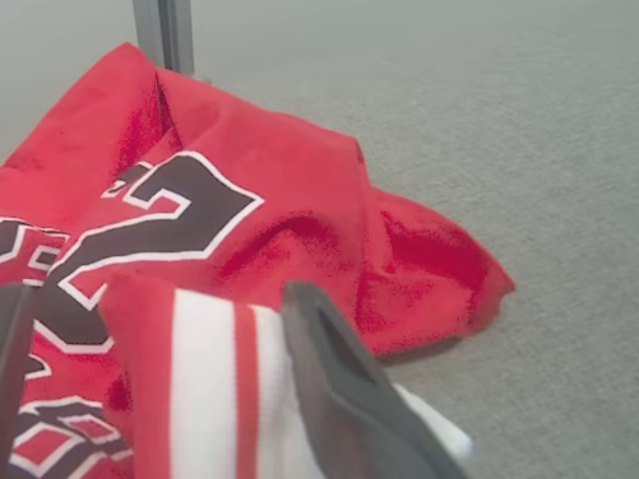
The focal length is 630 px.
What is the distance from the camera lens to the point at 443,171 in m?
0.351

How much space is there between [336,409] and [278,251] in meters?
0.118

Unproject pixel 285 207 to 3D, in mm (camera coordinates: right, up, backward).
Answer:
(-11, 10, -205)

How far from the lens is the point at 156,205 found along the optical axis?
204 mm

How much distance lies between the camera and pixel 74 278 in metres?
0.182

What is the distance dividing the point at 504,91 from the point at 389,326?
0.883 ft

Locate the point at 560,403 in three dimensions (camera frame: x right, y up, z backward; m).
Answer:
(0.080, -0.056, -0.234)

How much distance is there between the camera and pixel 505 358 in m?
0.246

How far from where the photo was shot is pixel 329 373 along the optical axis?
0.288 feet

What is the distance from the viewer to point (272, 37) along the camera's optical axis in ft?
2.628

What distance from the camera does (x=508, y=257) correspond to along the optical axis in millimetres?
293

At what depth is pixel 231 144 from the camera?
0.746 feet

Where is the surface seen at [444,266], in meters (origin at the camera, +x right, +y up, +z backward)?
(0.045, -0.010, -0.249)

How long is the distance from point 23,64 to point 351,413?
0.675 metres

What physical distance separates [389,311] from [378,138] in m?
0.168

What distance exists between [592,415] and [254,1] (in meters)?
0.656

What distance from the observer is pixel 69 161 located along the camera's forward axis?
0.261 meters
